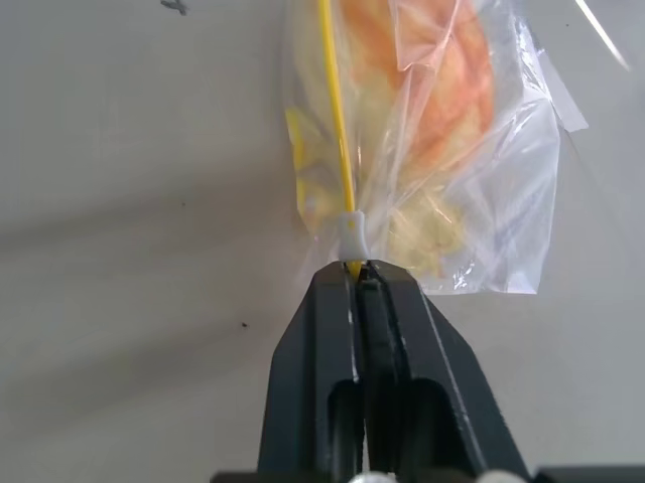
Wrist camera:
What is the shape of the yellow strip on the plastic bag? Long, thin and nearly straight.
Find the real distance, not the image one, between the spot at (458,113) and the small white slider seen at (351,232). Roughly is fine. 7cm
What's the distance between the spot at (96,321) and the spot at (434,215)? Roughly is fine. Looks like 10cm.
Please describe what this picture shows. A black gripper is positioned at a small white slider on the yellow strip of a clear plastic bag, which holds an orange and yellow item and lies on a grey surface.
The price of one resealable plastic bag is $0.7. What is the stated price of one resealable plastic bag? $0.7
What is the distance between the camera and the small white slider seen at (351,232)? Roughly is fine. The small white slider seen at (351,232) sits about 10cm away.
